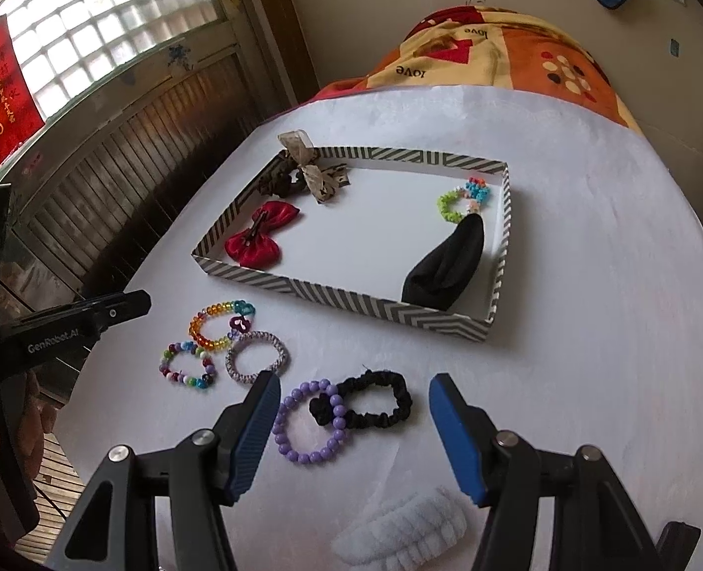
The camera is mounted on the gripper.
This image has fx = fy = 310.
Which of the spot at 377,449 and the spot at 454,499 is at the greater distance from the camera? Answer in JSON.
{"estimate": "spot at 377,449"}
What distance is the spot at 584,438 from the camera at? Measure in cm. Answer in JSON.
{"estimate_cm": 16.4}
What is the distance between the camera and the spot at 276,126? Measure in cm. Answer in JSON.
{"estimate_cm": 53.1}
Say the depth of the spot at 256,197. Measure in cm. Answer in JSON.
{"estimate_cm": 40.5}
